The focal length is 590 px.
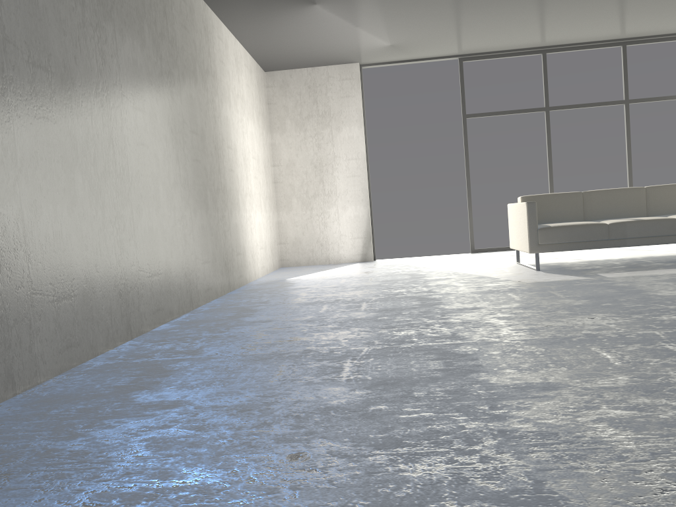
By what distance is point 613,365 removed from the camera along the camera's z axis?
6.52ft

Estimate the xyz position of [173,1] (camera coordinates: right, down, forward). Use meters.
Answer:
(-1.18, -1.81, 4.21)

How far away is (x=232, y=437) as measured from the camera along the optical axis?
158cm

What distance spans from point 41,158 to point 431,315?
80.5 inches

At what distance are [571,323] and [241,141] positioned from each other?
4084 mm

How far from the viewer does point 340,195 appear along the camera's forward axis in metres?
7.45

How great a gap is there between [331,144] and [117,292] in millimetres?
4782

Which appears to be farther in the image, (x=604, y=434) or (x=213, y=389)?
(x=213, y=389)

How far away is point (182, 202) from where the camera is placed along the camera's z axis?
410 centimetres

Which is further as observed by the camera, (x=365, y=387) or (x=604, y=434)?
(x=365, y=387)

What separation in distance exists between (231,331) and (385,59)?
5.11 meters

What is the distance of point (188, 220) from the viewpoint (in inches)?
165

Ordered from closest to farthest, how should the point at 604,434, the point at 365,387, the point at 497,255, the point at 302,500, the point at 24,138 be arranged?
1. the point at 302,500
2. the point at 604,434
3. the point at 365,387
4. the point at 24,138
5. the point at 497,255

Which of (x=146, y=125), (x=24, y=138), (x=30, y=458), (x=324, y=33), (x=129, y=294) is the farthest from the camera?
(x=324, y=33)

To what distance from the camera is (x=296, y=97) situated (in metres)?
7.42

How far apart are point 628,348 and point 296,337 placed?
1473 mm

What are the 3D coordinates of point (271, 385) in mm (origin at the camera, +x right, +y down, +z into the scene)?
(-233, 464, 2054)

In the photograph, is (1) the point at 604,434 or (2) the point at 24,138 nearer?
(1) the point at 604,434

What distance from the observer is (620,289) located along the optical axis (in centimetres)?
363

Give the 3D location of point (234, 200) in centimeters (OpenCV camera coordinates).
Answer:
(-98, -50, 549)

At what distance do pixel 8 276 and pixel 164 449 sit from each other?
3.63 feet

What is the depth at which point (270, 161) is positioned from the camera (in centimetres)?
742

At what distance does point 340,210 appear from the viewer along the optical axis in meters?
7.46
